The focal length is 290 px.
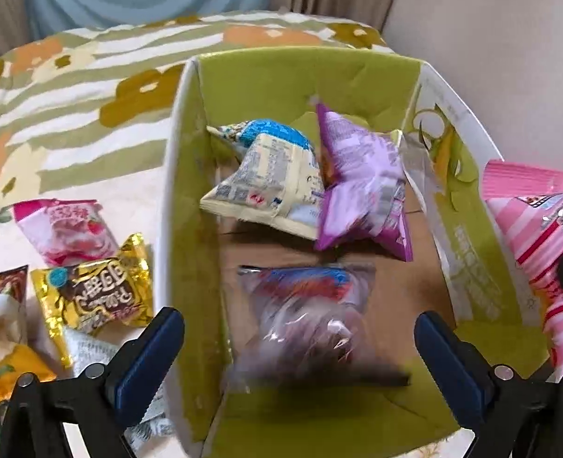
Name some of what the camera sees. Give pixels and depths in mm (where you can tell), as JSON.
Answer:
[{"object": "cream-and-blue bag", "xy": [264, 179], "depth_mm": 221}, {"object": "striped floral bedspread", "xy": [45, 86]}, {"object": "purple bag", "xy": [362, 189], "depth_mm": 212}, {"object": "chocolate sponge snack bag", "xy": [308, 324]}, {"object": "green cardboard box", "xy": [189, 207], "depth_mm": 196}]

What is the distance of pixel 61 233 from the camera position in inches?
8.57

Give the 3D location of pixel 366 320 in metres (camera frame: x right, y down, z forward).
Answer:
(0.077, 0.084, 0.244)

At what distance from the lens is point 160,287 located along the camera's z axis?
0.134 m

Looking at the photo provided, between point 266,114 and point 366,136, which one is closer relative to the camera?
point 366,136

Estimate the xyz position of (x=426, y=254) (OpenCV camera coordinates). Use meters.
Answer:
(0.153, 0.027, 0.275)

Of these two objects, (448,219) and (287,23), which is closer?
(448,219)

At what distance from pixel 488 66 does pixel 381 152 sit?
0.761 m

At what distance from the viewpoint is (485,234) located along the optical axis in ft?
0.673

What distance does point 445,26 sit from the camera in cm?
70.2

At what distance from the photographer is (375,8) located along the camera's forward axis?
99.2 cm

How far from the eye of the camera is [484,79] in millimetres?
618

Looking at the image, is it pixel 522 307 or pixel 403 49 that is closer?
pixel 522 307

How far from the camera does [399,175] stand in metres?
0.225

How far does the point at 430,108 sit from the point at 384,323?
23.3cm

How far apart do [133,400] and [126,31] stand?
122.5cm

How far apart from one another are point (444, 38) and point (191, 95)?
1003mm

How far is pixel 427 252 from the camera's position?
0.276 metres
